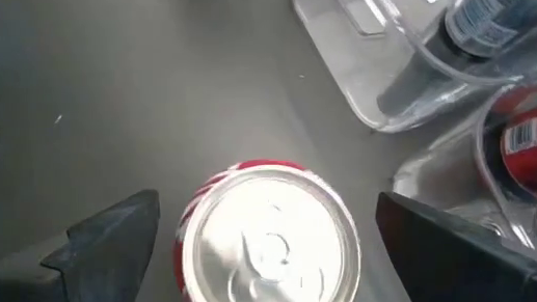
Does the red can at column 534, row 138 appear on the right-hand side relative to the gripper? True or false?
true
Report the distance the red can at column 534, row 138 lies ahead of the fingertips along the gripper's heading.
about 9.0 cm
